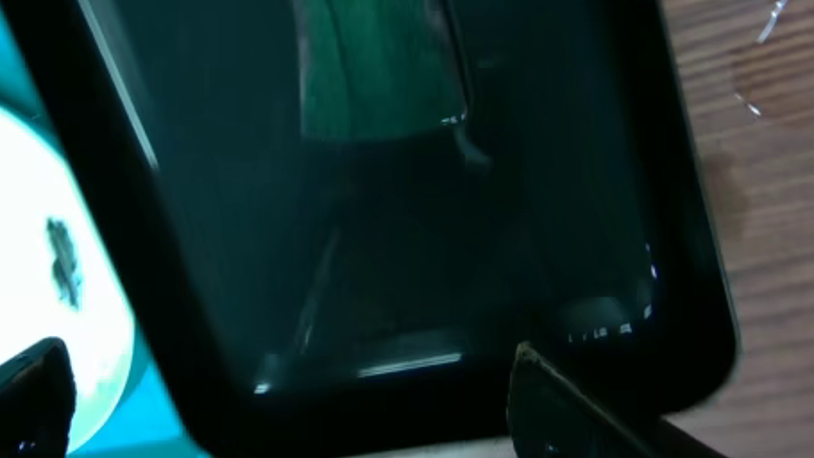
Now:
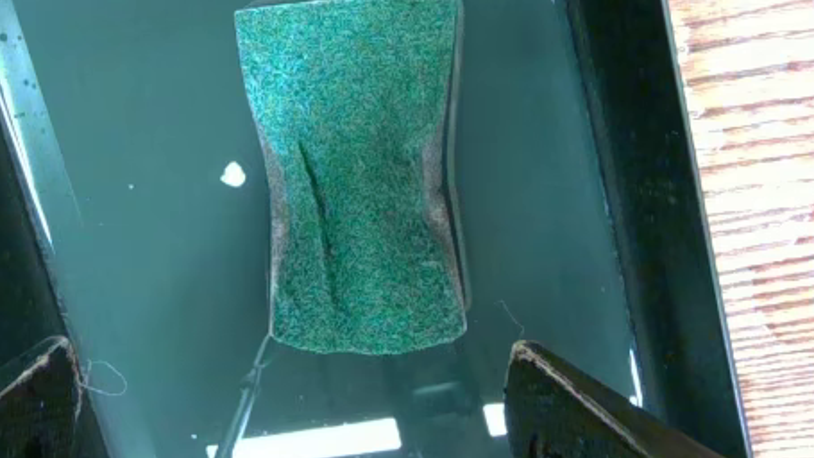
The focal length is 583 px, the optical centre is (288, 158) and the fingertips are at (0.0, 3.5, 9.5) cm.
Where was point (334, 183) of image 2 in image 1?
out of view
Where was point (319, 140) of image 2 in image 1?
out of view
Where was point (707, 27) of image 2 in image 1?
out of view
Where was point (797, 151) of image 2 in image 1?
out of view
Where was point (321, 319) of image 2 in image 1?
[342, 113]
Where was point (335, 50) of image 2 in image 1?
out of view
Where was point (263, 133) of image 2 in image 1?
out of view
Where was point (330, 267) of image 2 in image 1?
[346, 68]
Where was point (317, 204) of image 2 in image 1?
[331, 16]
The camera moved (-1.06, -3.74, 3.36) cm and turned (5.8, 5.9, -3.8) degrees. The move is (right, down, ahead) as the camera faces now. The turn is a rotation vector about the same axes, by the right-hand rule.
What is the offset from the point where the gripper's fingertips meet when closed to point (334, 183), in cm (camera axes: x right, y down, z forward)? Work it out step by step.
In image 1: out of view, so can't triangulate
Estimated depth ≈ 14.8 cm
Right of the camera = (x − centre x) × depth ÷ focal length = (334 − 288) × 14.8 ÷ 583 = 1.2 cm
Down from the camera = (y − centre y) × depth ÷ focal length = (183 − 158) × 14.8 ÷ 583 = 0.6 cm
Offset = (right, down, depth) − fingertips = (1.2, 0.6, 14.8) − (0.0, 3.5, 9.5) = (1.2, -2.9, 5.3) cm
Is that point where the fingertips would close? no
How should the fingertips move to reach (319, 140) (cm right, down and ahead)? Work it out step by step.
In image 1: out of view, so can't triangulate
Estimated depth ≈ 14.7 cm
Right of the camera = (x − centre x) × depth ÷ focal length = (319 − 288) × 14.7 ÷ 583 = 0.8 cm
Down from the camera = (y − centre y) × depth ÷ focal length = (140 − 158) × 14.7 ÷ 583 = -0.5 cm
Offset = (right, down, depth) − fingertips = (0.8, -0.5, 14.7) − (0.0, 3.5, 9.5) = (0.8, -4.0, 5.2) cm
Is that point where the fingertips would close? no
